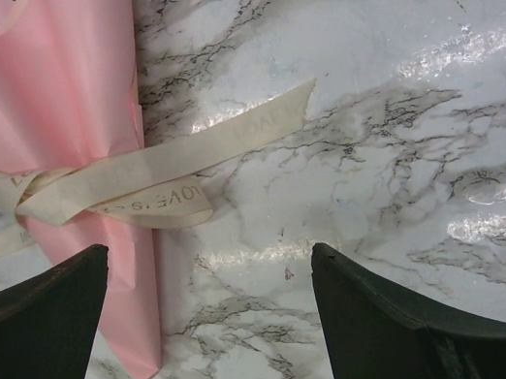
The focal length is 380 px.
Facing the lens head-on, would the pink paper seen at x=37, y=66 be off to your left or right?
right
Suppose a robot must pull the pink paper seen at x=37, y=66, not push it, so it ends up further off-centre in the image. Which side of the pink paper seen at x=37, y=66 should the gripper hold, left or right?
left
